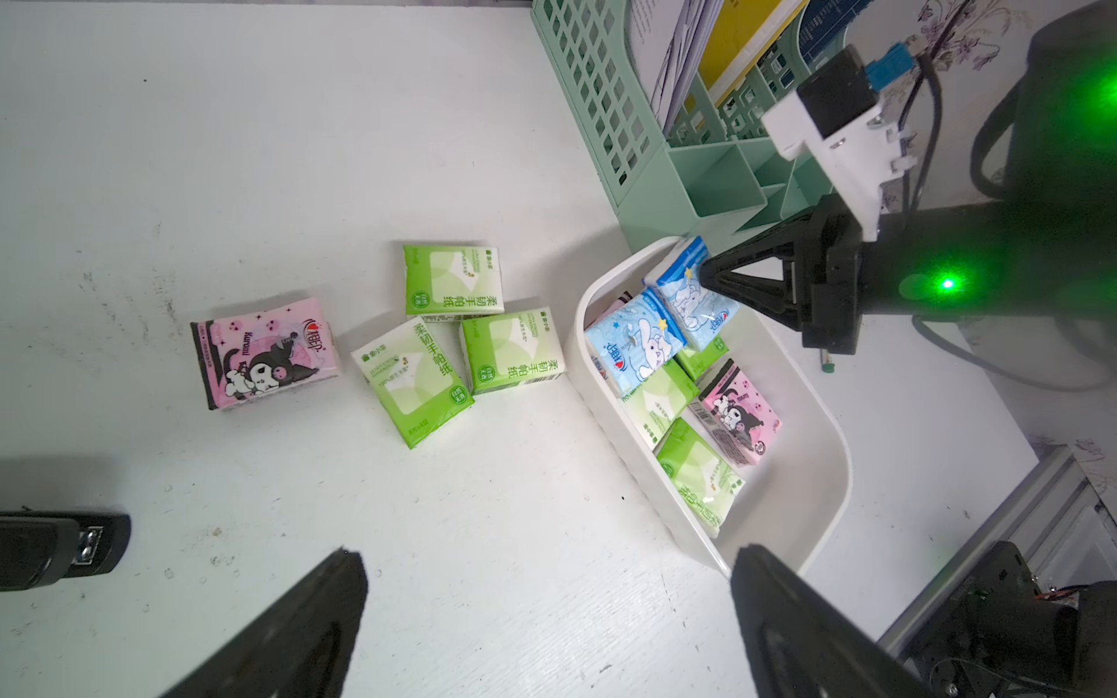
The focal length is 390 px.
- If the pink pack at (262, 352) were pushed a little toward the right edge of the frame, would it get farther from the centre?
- No
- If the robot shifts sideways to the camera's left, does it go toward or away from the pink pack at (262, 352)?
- Toward
